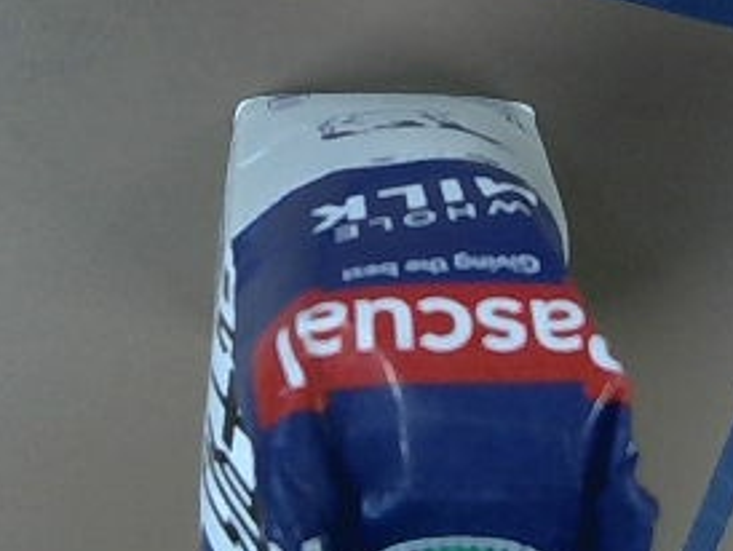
Guess how far the spot at (164, 242) is from the lens. (Unit: inches) Roughly is fine. about 13 inches
Kindly provide the distance between the spot at (124, 191) and the spot at (557, 506). (Unit: inches) Roughly is fine. about 8 inches
Need the camera-distance difference: the spot at (124, 191) minus the spot at (576, 394). (Unit: inches) Roughly is fine. about 7 inches
Compare the depth of the spot at (258, 375) and the spot at (415, 161); which is closer to the camera? the spot at (258, 375)
